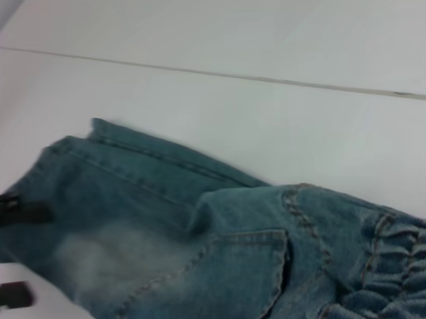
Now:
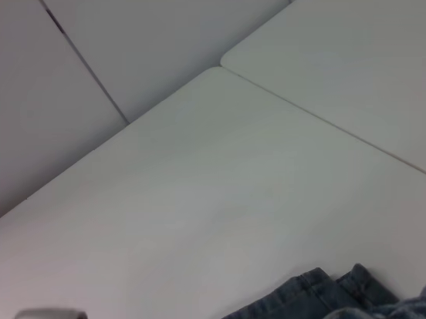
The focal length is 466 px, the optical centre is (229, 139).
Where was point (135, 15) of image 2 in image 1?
out of view
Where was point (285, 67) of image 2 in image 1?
[56, 27]
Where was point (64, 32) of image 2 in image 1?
out of view
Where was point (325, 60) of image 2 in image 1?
[90, 8]
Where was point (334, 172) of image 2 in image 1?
[111, 103]
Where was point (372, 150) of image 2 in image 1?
[139, 71]
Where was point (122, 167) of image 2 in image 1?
out of view
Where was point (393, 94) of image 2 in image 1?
[150, 16]
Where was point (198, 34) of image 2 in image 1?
out of view
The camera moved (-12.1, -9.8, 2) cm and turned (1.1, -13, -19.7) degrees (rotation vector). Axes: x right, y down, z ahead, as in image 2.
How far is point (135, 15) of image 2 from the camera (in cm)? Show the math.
Match in image 1: out of view, so can't triangulate
Depth by eye: about 75.4 cm
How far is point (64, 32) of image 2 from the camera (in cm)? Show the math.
Match in image 1: out of view, so can't triangulate
Depth by eye: about 70.5 cm
